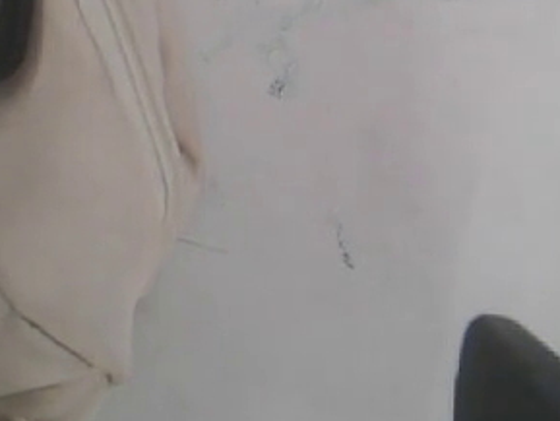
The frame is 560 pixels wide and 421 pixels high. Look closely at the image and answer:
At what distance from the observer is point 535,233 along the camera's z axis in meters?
0.361

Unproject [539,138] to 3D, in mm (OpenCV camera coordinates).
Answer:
(97, -27, 368)

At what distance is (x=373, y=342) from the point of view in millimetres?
357

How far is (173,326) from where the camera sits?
0.362 m

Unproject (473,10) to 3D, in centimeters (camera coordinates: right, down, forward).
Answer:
(7.6, -7.9, 37.8)

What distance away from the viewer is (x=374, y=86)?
37.4 centimetres

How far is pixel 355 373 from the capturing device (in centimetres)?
35.5

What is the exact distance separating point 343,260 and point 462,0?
0.372 ft

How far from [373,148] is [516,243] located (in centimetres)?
6.2

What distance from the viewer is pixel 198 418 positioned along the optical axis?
35.5 cm

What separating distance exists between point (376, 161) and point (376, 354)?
2.81 inches

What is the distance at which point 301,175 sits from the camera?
0.369 meters

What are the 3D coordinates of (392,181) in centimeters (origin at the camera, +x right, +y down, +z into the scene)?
(4.2, -1.1, 36.7)

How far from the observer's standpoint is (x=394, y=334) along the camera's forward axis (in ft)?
1.172

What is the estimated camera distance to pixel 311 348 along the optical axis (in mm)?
358
